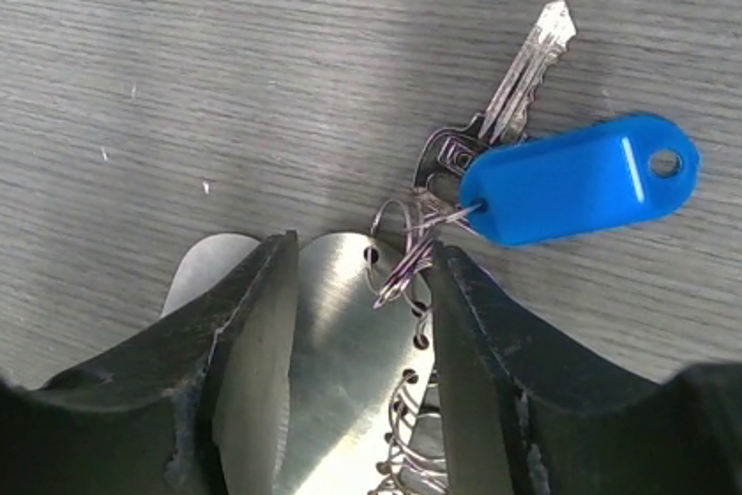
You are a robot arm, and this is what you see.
If the small silver key @ (451, 151) were shoved straight toward the blue tag @ (624, 170), which way would it slide in the camera's view, right or left?
Answer:
right
Splitting the image with a vertical line between the small silver key @ (451, 151) and the blue tag @ (624, 170), is the small silver key @ (451, 151) in the right or left part?
Answer:
left
